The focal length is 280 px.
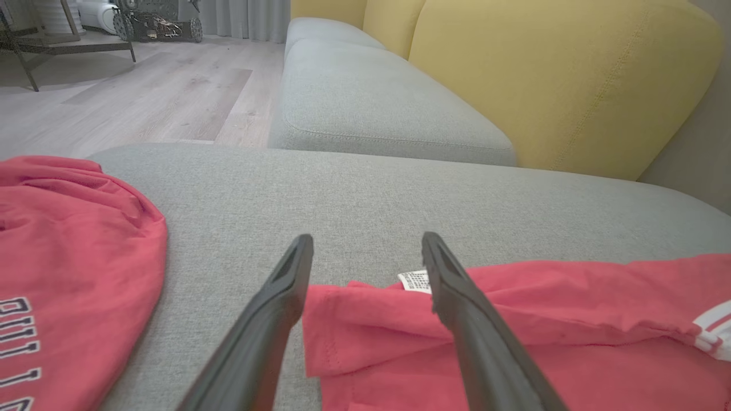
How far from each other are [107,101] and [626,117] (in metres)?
1.929

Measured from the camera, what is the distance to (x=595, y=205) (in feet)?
1.193

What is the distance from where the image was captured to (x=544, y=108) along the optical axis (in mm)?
635

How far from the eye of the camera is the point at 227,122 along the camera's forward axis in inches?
49.97

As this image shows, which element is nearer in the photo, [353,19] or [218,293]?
[218,293]

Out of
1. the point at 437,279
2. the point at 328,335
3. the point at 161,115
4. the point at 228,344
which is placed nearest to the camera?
the point at 228,344

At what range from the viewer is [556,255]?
260 mm

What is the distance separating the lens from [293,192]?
0.285 m

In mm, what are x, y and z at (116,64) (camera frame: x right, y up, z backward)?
(-1605, 991, -1705)

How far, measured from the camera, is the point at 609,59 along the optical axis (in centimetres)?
51.0

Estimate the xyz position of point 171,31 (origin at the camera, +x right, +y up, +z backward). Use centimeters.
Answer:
(-173.3, 166.3, -238.7)

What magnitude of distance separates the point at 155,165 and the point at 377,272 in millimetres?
273

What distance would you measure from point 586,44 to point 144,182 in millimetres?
789

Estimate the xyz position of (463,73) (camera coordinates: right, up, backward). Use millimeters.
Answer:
(335, 495, -946)

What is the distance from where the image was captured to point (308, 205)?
270 millimetres

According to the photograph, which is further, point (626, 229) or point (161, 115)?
point (161, 115)

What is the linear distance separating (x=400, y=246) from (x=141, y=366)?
0.187 m

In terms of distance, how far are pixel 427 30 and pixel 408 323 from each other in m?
1.429

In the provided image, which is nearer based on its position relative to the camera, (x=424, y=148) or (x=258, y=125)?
(x=424, y=148)

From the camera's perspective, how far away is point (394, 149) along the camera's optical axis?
22.09 inches

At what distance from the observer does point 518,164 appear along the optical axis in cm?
71.1

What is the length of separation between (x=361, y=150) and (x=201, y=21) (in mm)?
3500

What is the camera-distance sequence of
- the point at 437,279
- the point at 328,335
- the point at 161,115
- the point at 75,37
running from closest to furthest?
1. the point at 437,279
2. the point at 328,335
3. the point at 161,115
4. the point at 75,37
